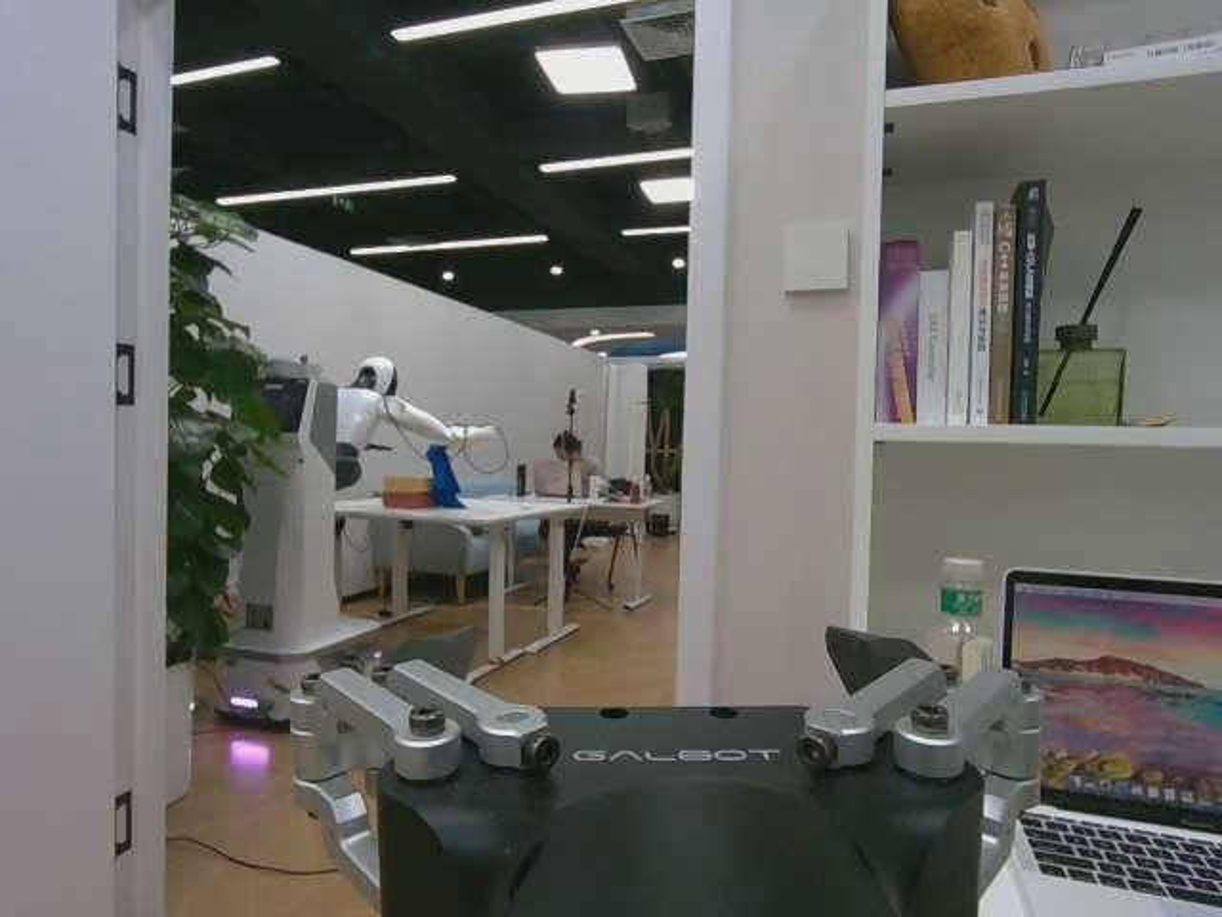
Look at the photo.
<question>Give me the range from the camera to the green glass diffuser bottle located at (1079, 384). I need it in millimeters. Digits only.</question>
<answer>825</answer>
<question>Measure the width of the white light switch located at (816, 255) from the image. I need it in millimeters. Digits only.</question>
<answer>85</answer>
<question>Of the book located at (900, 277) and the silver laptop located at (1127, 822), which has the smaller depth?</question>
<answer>silver laptop</answer>
